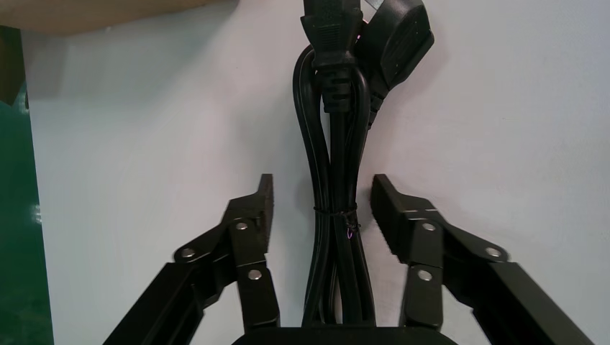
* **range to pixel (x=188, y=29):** 20 centimetres
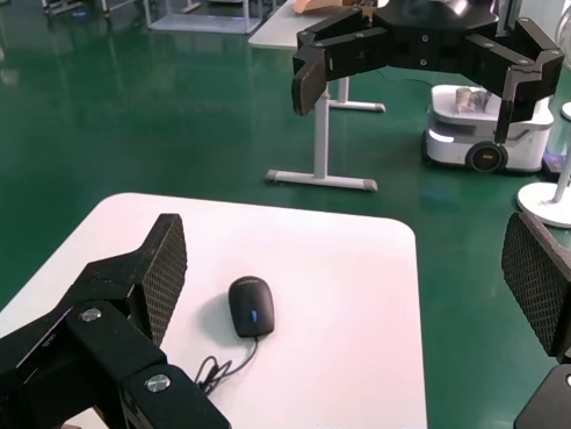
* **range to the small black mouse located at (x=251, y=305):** 64 centimetres
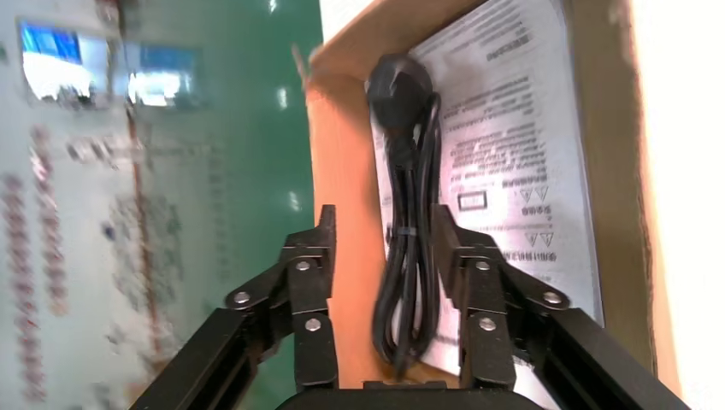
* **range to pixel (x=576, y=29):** 17 centimetres
